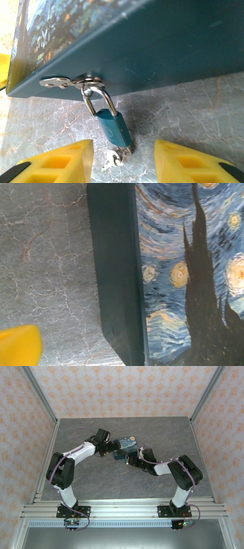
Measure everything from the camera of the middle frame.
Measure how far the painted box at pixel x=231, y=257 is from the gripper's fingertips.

56 millimeters

